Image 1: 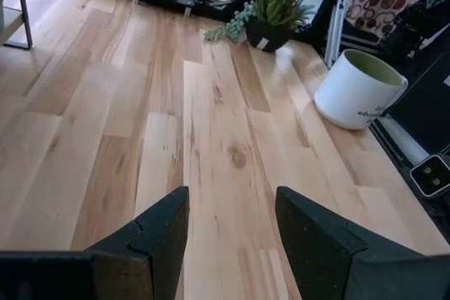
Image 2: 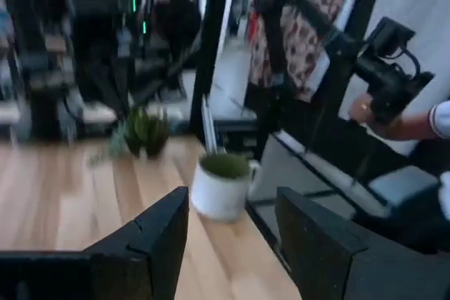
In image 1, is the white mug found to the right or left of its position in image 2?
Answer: right
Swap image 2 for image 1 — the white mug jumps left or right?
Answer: right
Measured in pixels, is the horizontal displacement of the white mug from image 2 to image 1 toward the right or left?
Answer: right
